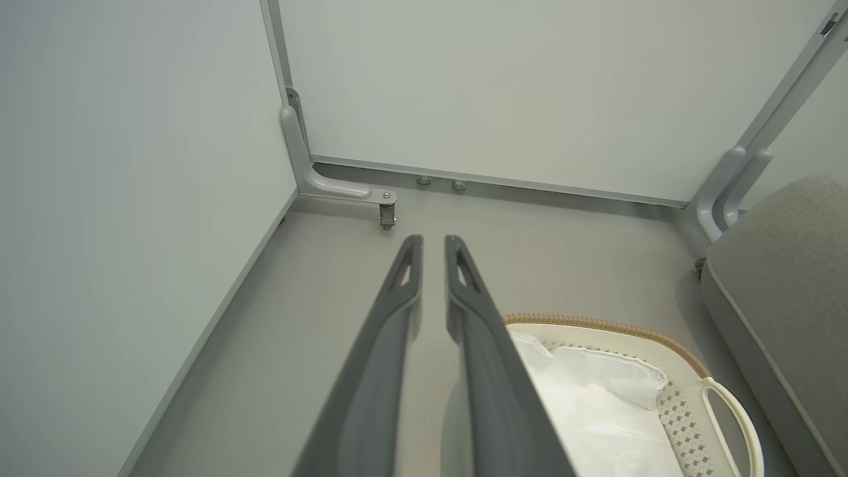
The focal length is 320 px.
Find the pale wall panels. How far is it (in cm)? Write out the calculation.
Pixel: (464, 85)
Edges: (302, 102), (765, 102)
Span in the image = 765 - 302 = 463 px
Real span ≈ 92.7 cm
Distance from the camera = focal length × real span / span in the image = 320 × 92.7 / 463 = 64.1 cm
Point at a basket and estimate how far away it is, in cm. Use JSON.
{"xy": [596, 324], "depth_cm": 41.2}
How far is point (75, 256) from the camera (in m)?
0.252
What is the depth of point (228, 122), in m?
0.428
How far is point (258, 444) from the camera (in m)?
0.414
